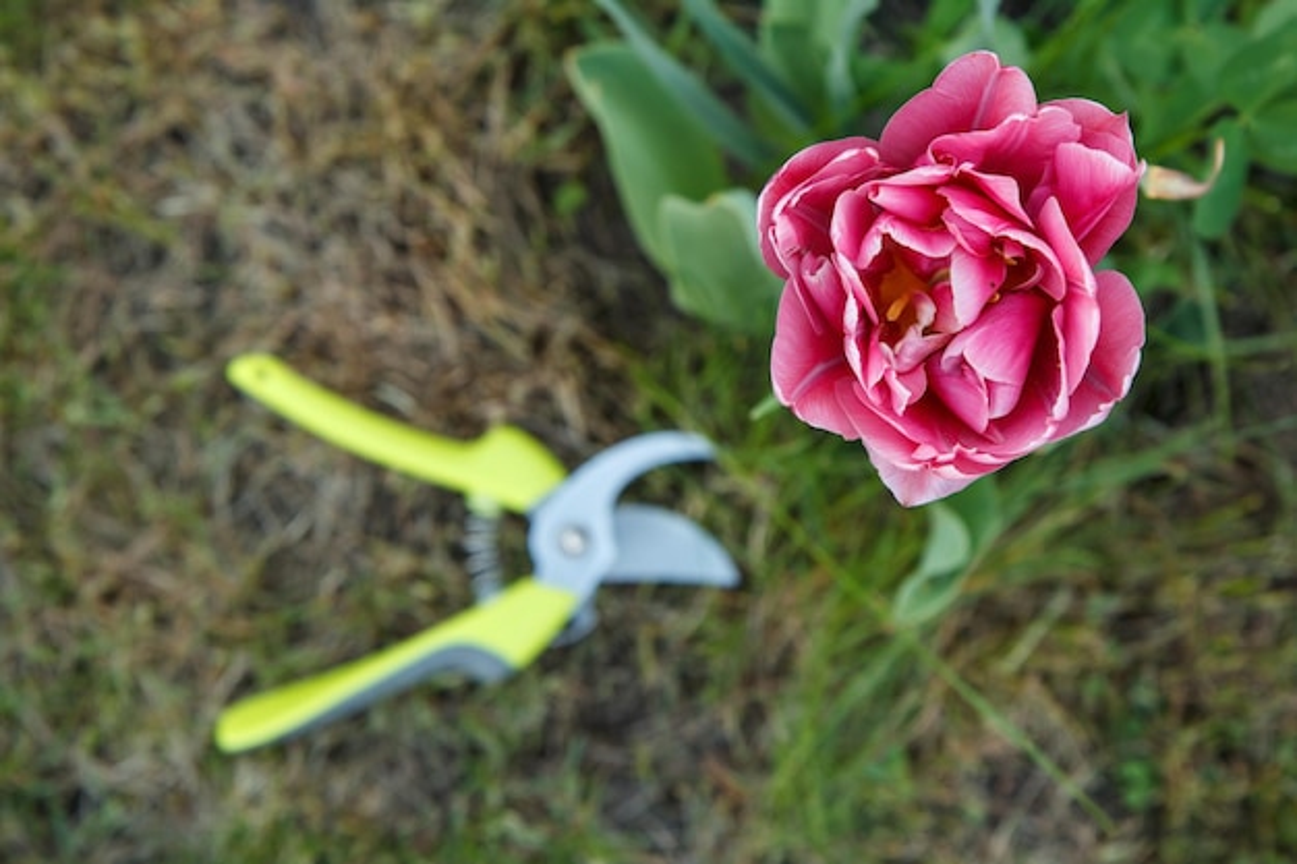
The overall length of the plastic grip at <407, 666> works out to 13 cm.
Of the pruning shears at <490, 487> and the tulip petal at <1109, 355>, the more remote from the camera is the pruning shears.
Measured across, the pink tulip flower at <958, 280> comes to 9 cm.
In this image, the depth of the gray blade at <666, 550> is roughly 73 cm.
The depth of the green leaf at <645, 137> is 65 cm.
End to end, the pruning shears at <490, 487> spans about 19 cm.
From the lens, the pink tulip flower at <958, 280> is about 47 cm away.
